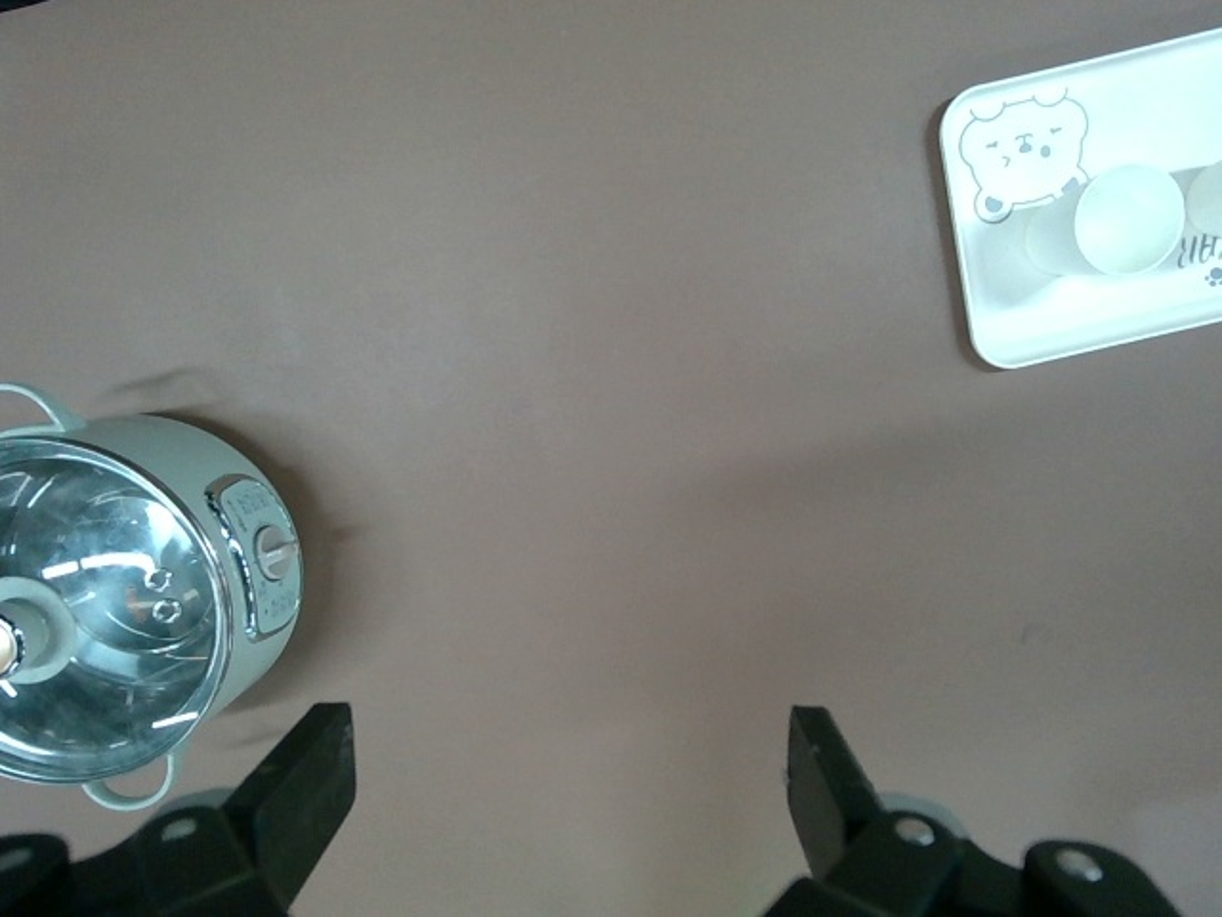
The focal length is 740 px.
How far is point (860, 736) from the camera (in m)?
0.653
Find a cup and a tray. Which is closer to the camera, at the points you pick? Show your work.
Cup: pixel (1117, 224), depth: about 51.8 cm
Tray: pixel (1028, 138), depth: about 58.0 cm
Comparison: 51.8 < 58.0
Closer: cup
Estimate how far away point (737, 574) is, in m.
0.631
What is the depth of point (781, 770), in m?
0.657
